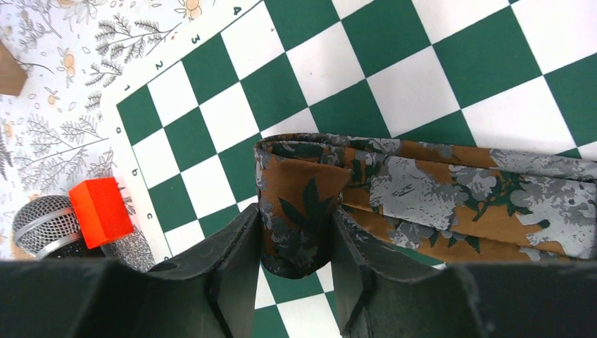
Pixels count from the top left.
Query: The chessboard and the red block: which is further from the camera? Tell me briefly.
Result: That would be the red block.
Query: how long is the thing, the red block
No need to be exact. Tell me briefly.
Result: About 5 cm, I think.
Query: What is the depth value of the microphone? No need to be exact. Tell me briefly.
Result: The camera is 23 cm from the microphone.
